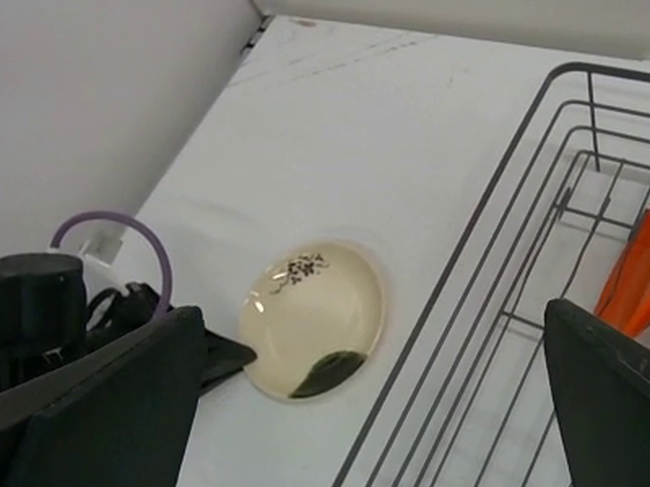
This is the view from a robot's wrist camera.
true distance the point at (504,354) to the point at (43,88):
53.8 cm
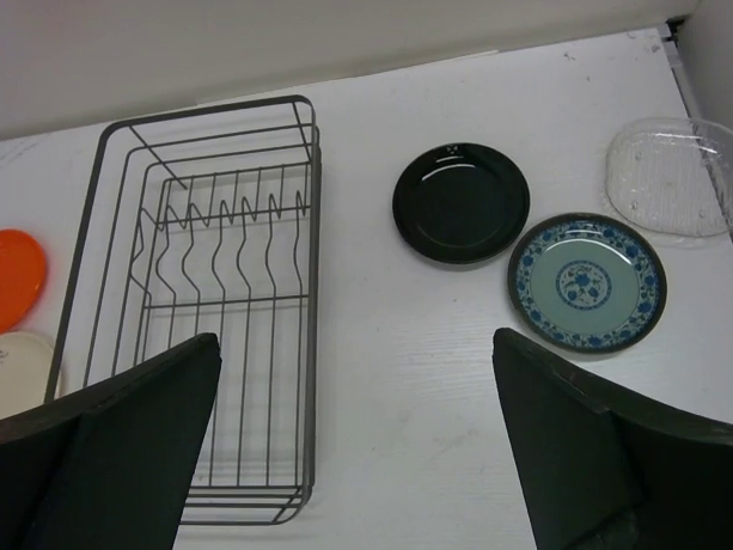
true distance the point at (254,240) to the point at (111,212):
21.7 cm
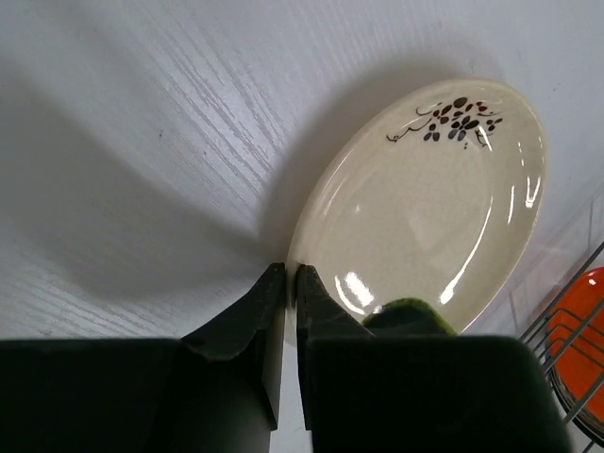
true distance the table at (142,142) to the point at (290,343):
10.5 cm
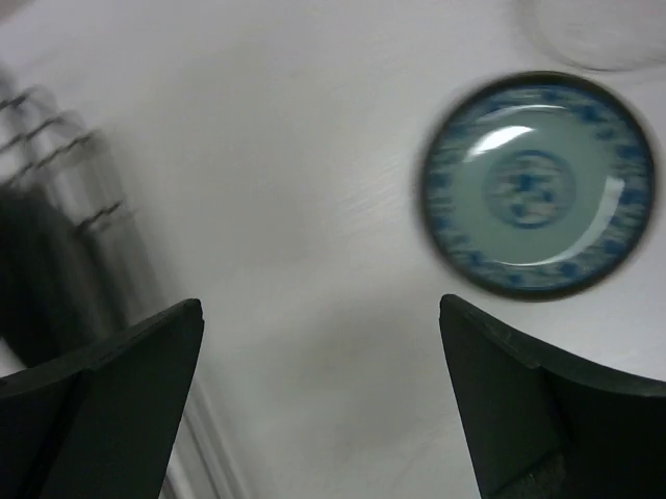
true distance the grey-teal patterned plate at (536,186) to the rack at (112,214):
32.7 cm
